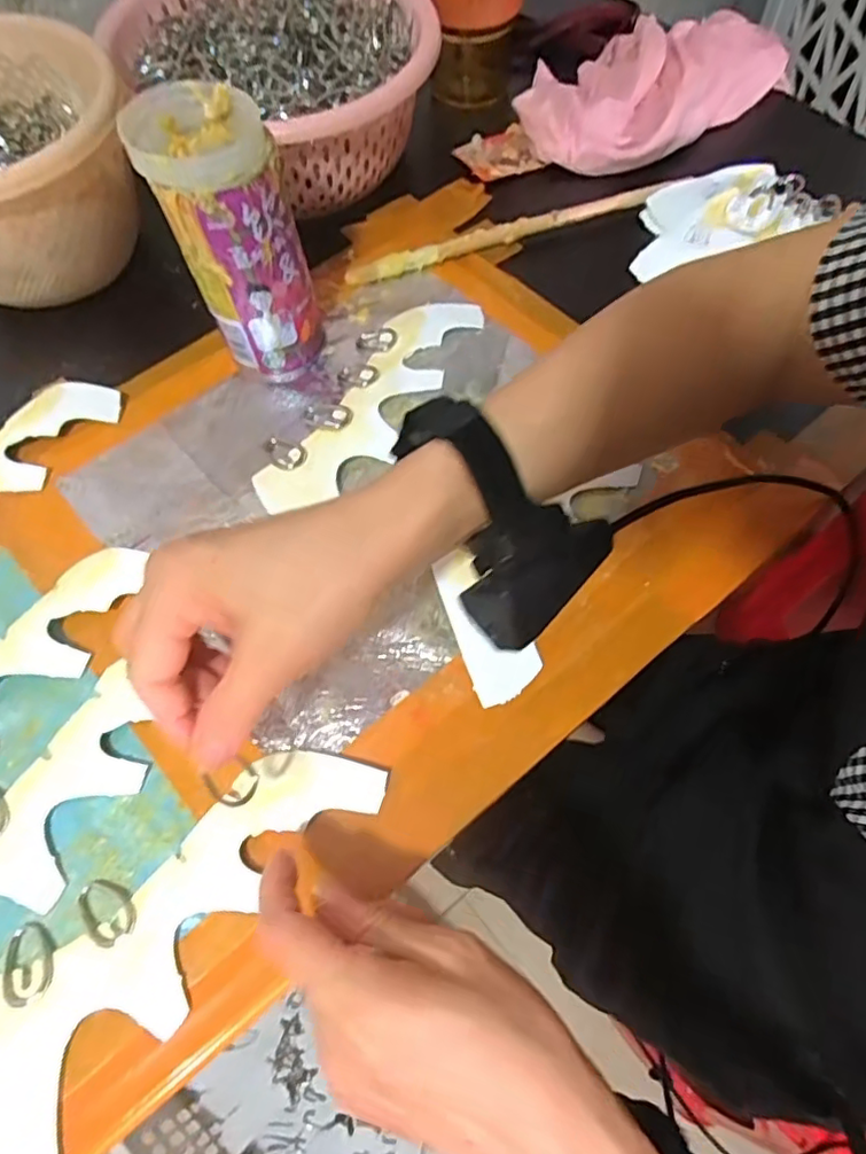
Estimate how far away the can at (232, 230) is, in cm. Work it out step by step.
Endpoints: (160, 83), (308, 369)
Physical size ~ 18.4 cm
Size in the image = sqrt((308 - 160)**2 + (369 - 83)**2) = 322 px
Focal length ~ 650 px
Distance = focal length * physical size / size in the image = 650 * 18.4 / 322 = 37.1 cm
